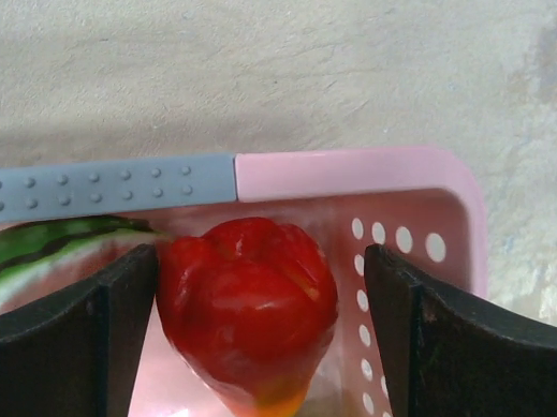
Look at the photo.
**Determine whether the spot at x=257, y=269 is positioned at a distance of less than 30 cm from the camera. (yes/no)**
Yes

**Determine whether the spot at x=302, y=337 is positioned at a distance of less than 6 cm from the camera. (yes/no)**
No

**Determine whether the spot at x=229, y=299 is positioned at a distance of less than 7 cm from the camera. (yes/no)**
No

